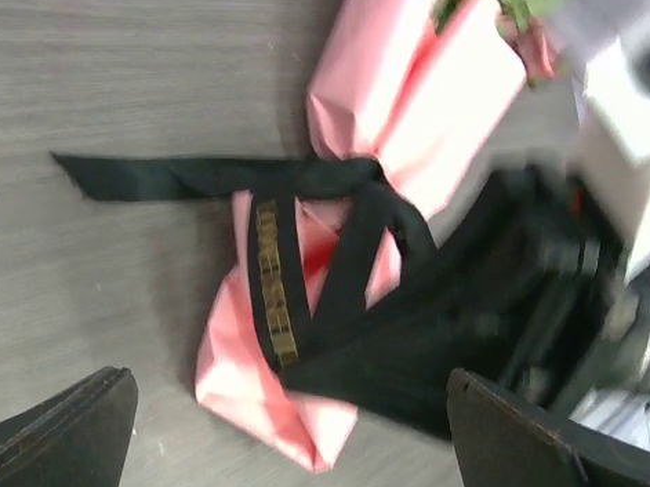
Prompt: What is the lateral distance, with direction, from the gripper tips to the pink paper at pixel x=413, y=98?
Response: Right by 3.0 inches

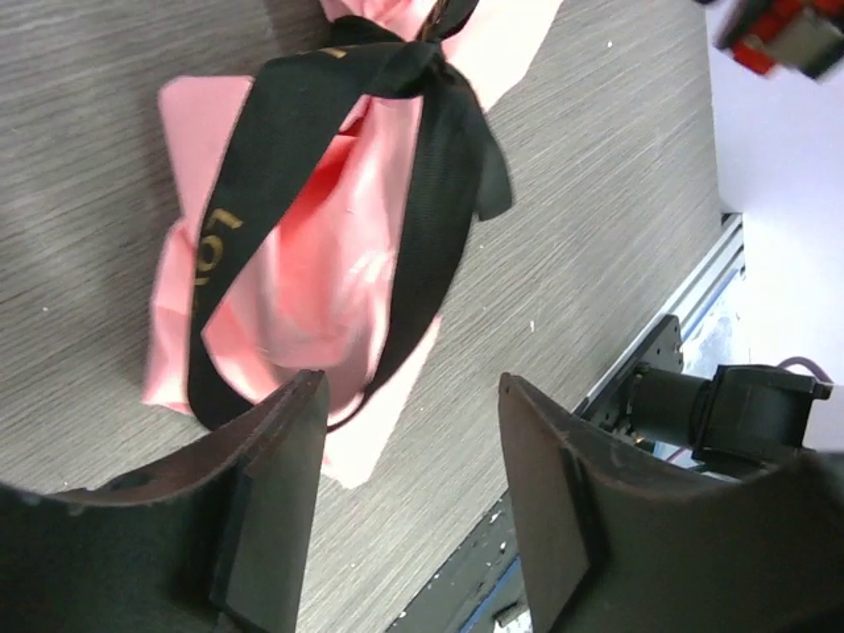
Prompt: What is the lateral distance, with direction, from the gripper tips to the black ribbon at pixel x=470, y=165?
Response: Right by 0.8 inches

